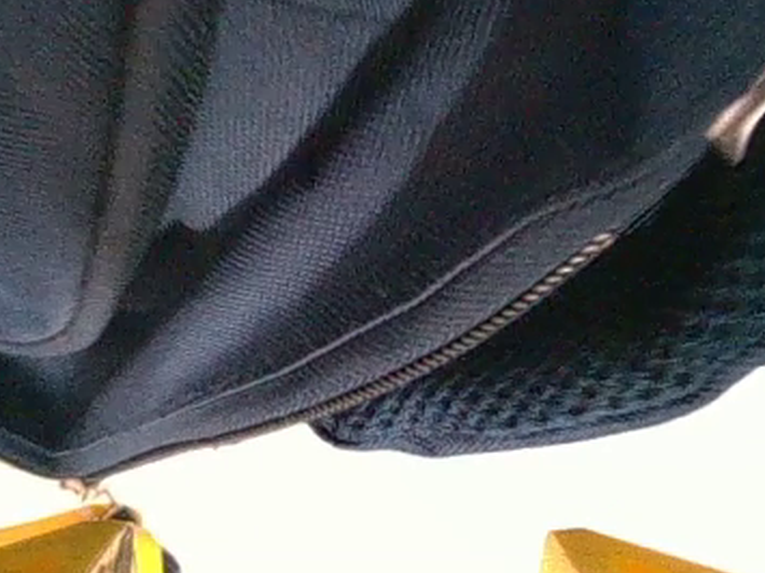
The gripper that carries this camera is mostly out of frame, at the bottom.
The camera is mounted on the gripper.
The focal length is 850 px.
I'm trying to aim at the bag at (449, 207) — tell me the sideways and up/down shift. Answer in a sentence.
Answer: The lateral and vertical move bringing the gripper in line with the bag at (449, 207) is 1.4 cm to the right and 2.9 cm up.
How far forward of the tool tip is the bag at (449, 207), along the tool axis? Answer in a sentence.
Answer: The forward distance from the fingertips along the gripper's pointing direction to the bag at (449, 207) is 3.3 cm.
